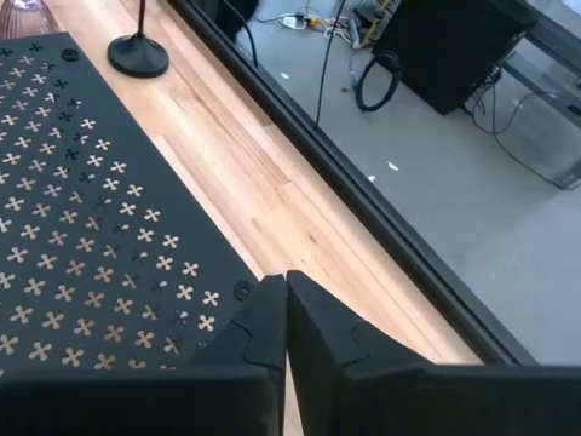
camera-to-surface at 51,188 distance (feet): 1.0
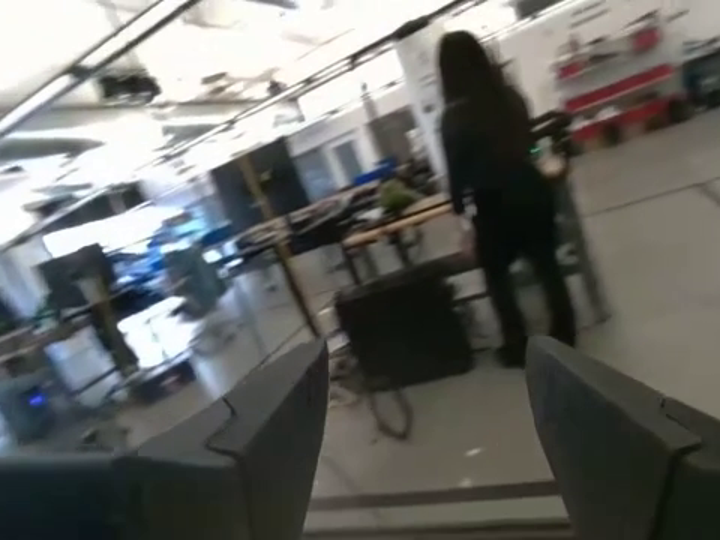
camera-to-person seen at 501,225 distance (feet): 6.6
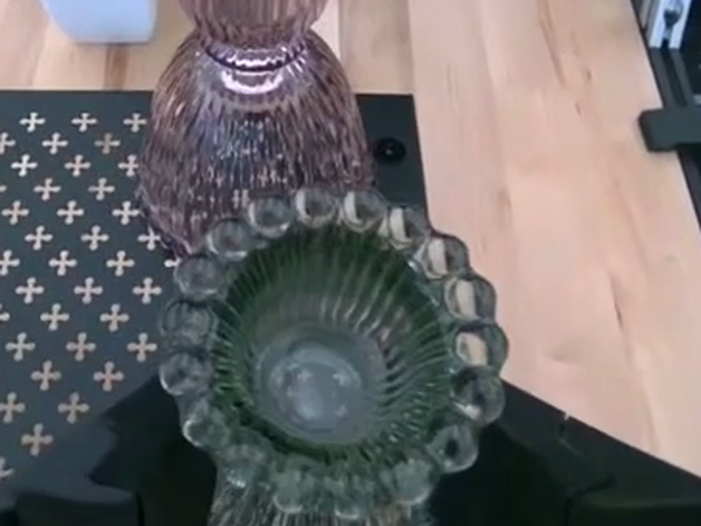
camera-to-pink holder seen at 254,87 distance (feet): 0.4
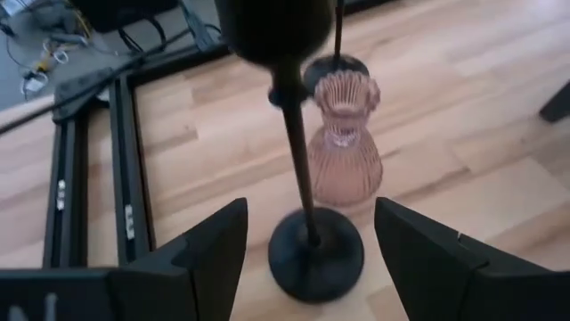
camera-to-surface at 173,86 distance (feet): 1.0
